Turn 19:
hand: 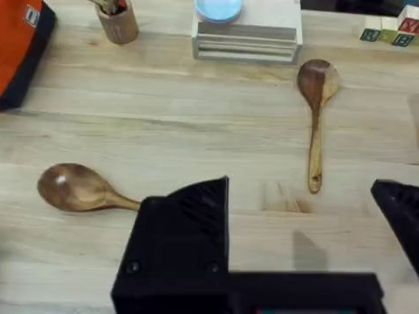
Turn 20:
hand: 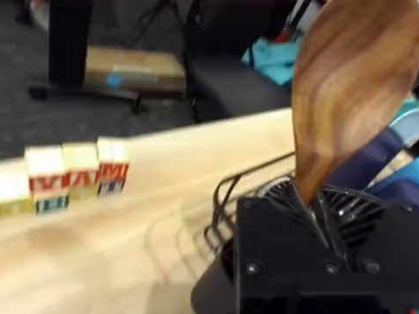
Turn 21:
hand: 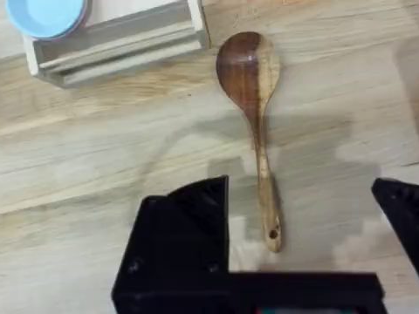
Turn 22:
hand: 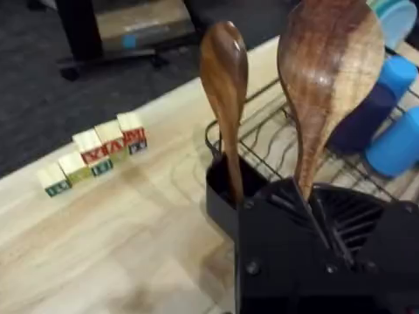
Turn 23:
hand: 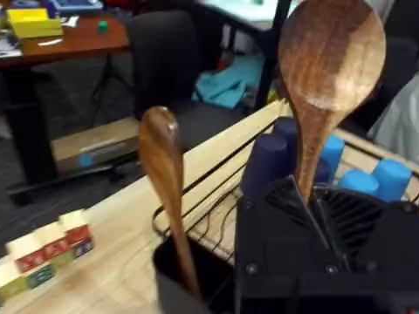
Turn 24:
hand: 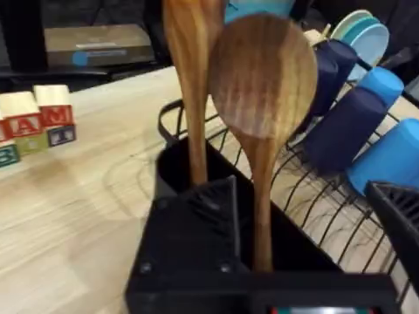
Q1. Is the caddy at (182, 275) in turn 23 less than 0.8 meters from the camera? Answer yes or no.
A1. yes

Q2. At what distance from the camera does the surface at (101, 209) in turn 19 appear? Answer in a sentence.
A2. It's 0.464 meters away.

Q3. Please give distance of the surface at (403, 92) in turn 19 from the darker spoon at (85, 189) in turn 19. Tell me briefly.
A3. Close to 0.545 meters.

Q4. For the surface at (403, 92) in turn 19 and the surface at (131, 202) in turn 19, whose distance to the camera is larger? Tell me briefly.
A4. Probably the surface at (403, 92) in turn 19.

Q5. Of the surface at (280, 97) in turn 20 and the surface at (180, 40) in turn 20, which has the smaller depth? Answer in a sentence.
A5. The surface at (280, 97) in turn 20 is nearer.

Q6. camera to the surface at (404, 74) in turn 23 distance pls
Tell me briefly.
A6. Estimated at 1.443 meters.

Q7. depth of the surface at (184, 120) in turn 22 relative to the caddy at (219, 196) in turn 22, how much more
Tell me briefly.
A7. 0.212 meters behind.

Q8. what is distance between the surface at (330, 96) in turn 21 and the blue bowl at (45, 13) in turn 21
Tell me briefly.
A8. 0.303 meters or so.

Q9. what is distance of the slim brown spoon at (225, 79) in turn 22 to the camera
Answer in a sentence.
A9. I'd estimate 0.304 meters.

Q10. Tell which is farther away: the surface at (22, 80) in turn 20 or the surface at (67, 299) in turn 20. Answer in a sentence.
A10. The surface at (22, 80) in turn 20 is the more distant one.

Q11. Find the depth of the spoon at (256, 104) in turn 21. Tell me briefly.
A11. Estimated at 0.348 meters.

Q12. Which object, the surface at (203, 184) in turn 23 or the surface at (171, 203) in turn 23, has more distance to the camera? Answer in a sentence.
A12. The surface at (203, 184) in turn 23 lies farther out.

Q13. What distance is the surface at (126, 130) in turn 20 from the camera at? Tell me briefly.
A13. Roughly 1.594 meters from the viewpoint.

